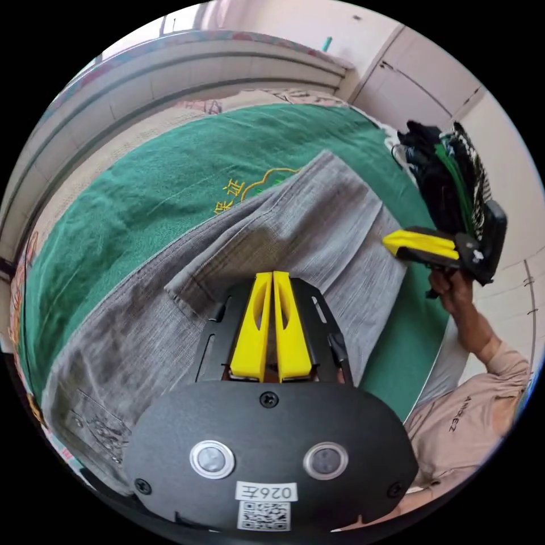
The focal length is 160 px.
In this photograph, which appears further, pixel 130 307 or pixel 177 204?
pixel 177 204

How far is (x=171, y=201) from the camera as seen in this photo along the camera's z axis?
0.610ft

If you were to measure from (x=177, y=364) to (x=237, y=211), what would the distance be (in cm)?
18.8

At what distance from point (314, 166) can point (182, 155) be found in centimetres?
21.7

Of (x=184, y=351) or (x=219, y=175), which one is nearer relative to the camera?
(x=184, y=351)

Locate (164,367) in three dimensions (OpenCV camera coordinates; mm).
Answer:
(-122, 101, 137)

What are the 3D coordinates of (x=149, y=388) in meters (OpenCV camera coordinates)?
(-0.147, 0.131, 0.125)

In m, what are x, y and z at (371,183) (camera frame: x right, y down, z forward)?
(0.232, -0.222, 0.298)

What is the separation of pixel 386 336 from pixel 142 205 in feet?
1.384

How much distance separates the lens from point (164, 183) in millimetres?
183

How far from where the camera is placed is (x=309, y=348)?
7.1cm

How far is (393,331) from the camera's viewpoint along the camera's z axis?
8.41 inches

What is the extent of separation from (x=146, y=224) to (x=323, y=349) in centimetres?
25.3

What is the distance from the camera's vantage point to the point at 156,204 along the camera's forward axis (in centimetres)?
17.9

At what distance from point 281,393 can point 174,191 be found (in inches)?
10.35

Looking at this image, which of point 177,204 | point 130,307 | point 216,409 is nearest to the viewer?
point 216,409

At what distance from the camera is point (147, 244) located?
17.3 centimetres

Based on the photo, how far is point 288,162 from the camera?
253 mm

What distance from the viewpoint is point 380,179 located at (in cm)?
31.7

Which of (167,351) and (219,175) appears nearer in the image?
(167,351)

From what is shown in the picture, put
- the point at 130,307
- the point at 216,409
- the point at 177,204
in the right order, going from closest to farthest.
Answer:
the point at 216,409 → the point at 130,307 → the point at 177,204

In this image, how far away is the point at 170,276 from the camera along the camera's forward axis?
15.3 cm

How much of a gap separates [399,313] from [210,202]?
0.356 meters
